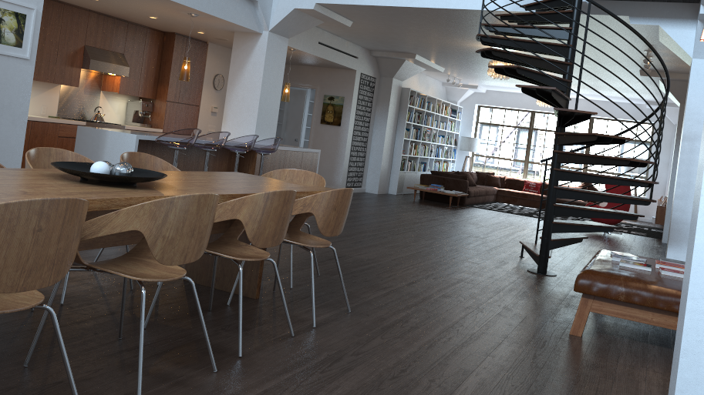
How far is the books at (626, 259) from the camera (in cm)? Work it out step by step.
Edge pixels: (610, 256), (646, 261)
Real span ≈ 29.2 cm
Span in pixels = √((646 − 610)² + (261 − 256)²) = 36 px
Focal length ≈ 680 px
Depth = focal length × real span / span in pixels = 680 × 29.2 / 36 = 551.6 cm
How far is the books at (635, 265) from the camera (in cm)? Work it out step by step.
Edge pixels: (619, 262), (651, 268)
Real span ≈ 24.9 cm
Span in pixels = √((651 − 619)² + (268 − 262)²) = 33 px
Depth = focal length × real span / span in pixels = 680 × 24.9 / 33 = 513.1 cm
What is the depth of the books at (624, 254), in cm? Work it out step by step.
Edge pixels: (610, 253), (637, 257)
Real span ≈ 23.5 cm
Span in pixels = √((637 − 610)² + (257 − 253)²) = 27 px
Depth = focal length × real span / span in pixels = 680 × 23.5 / 27 = 591.9 cm
